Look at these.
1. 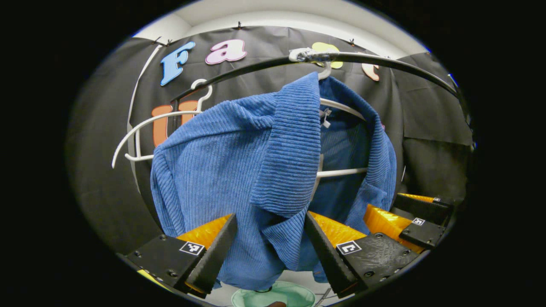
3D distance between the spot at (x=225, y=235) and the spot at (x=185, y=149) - 9.3 cm
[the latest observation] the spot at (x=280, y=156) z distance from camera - 10.2 cm
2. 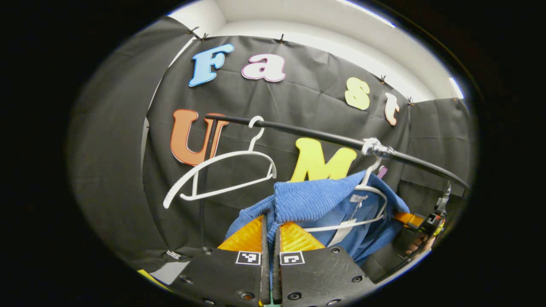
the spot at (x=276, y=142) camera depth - 58.7 cm
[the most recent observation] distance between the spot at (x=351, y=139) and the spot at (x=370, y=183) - 9.6 cm
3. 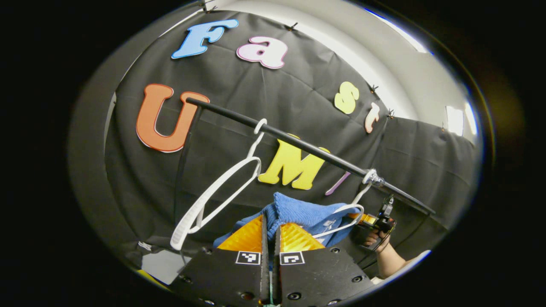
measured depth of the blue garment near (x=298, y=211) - 14.1 cm
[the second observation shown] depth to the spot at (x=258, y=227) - 10.9 cm
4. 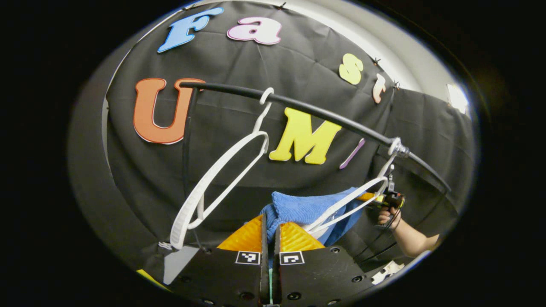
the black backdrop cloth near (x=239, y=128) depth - 48.5 cm
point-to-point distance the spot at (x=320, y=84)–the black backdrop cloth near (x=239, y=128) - 41.9 cm
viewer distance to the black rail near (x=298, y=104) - 18.3 cm
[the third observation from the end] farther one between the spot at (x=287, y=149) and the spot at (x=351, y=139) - the spot at (x=287, y=149)
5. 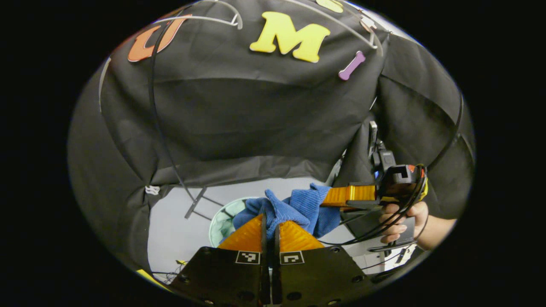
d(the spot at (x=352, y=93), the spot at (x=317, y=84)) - 23.2 cm
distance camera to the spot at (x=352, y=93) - 58.8 cm
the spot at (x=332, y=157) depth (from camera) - 97.1 cm
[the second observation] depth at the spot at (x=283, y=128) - 24.9 cm
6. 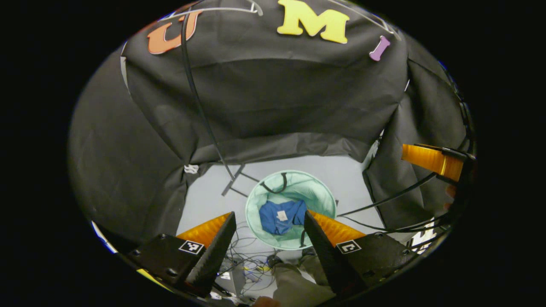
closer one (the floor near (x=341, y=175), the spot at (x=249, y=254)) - the spot at (x=249, y=254)
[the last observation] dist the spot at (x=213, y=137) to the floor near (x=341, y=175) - 98.3 cm
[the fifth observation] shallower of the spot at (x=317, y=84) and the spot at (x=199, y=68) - the spot at (x=199, y=68)
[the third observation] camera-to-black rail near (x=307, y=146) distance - 22.2 cm
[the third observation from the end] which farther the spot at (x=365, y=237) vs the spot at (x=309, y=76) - the spot at (x=365, y=237)
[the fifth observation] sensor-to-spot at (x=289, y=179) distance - 114.0 cm
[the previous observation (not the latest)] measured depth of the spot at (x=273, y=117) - 66.5 cm
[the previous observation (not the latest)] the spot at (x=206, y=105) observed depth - 50.8 cm
